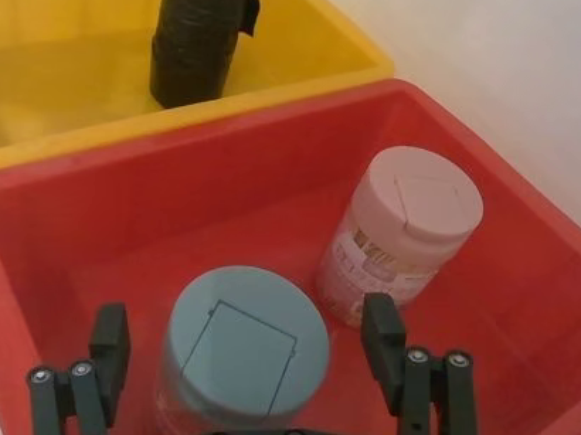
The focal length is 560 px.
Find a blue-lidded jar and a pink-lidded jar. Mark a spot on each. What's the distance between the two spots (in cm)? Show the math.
Blue-lidded jar: pixel (237, 346), depth ≈ 16.1 cm
Pink-lidded jar: pixel (397, 228), depth ≈ 21.5 cm
Offset in the image plane ≈ 7.0 cm
Depth offset = 21.5 - 16.1 = 5.4 cm
Straight-line distance = sqrt(offset in the image plane^2 + depth offset^2) = sqrt(7.0^2 + 5.4^2) = 8.8 cm
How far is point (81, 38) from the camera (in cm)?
37.2
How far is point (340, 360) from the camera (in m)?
0.255
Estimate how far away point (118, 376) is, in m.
0.158
